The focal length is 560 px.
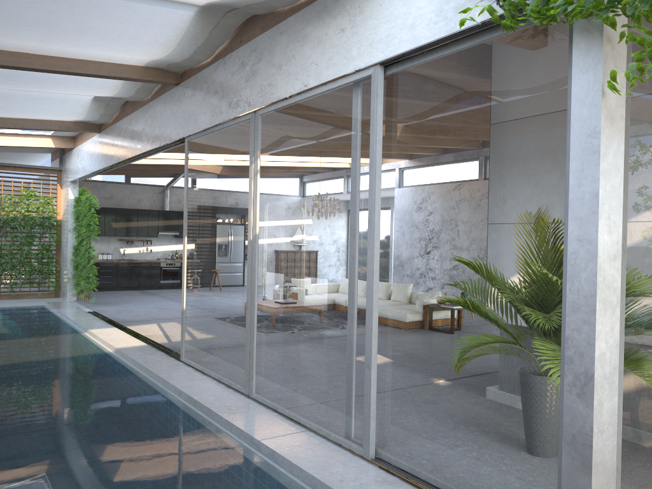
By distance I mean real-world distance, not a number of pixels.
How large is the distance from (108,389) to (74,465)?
2.00 meters

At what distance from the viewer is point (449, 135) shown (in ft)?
11.3

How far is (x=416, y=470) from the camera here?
3.63 metres

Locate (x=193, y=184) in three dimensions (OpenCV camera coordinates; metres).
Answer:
(-1.57, -0.71, 6.68)

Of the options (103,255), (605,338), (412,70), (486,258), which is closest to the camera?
(605,338)

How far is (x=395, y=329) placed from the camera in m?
3.83

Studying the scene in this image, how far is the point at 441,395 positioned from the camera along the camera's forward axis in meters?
3.47

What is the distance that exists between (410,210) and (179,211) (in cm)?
1395

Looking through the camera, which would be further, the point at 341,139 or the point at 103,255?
the point at 103,255

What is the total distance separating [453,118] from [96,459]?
10.9 ft

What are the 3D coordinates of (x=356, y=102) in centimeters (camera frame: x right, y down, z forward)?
(22, -102, 408)

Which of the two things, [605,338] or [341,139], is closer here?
[605,338]

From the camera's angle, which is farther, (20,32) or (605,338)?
(20,32)

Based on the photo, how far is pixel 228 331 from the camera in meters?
5.80

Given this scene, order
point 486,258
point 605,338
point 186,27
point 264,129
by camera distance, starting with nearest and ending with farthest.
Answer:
1. point 605,338
2. point 486,258
3. point 264,129
4. point 186,27

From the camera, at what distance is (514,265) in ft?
9.99

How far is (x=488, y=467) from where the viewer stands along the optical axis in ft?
10.4

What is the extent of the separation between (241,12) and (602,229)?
405cm

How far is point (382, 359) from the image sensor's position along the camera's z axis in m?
3.94

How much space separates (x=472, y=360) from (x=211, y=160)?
398 cm

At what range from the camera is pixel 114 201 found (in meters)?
16.0

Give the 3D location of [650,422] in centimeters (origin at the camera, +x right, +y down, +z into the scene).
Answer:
(171, 94, 298)

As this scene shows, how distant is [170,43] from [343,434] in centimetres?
426
